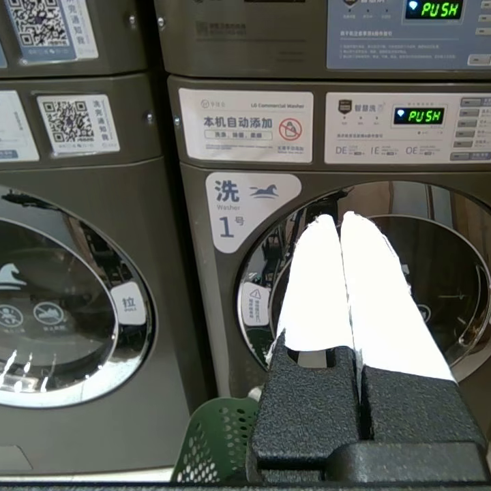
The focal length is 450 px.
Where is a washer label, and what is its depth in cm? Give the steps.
Pixel: (244, 125)
Opposite edges: (183, 123), (312, 128)
Span in pixels = √((312 - 183)² + (128 - 123)²) = 129 px
True span ≈ 18.8 cm
Depth = focal length · true span / span in pixels = 450 · 18.8 / 129 = 65.6 cm
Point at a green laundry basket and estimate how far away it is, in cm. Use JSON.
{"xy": [211, 461], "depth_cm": 102.8}
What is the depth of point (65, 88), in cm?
61.7
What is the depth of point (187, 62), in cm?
59.6
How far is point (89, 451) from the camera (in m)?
1.080
